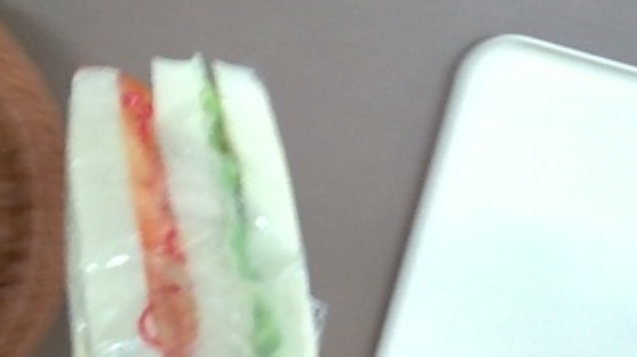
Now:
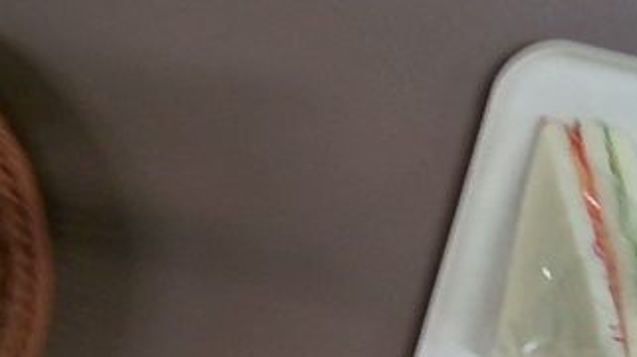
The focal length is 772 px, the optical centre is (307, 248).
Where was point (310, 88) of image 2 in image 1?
[303, 69]
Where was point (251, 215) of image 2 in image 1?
hidden
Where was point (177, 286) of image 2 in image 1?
hidden
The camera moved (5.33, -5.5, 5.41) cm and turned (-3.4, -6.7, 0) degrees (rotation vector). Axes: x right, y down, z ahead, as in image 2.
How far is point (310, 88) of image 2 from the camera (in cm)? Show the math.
In image 1: (303, 69)
Lens distortion: small
With the camera's turn undone = (303, 69) rotated by (3.4, 6.7, 0) degrees = (394, 19)
Disparity in x = 394 - 310 = 84 px
Pixels from centre = 394 - 307 = 87 px
Depth = (focal length * move right - pixels from centre * move ahead) / disparity = (772 * 5.33 - 87 * 5.41) / 84 = (4114.76 - 470.67) / 84 = 3644.09 / 84 = 43.4 cm
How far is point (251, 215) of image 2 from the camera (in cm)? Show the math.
In image 1: hidden, so can't triangulate
Depth by eye: about 45.5 cm
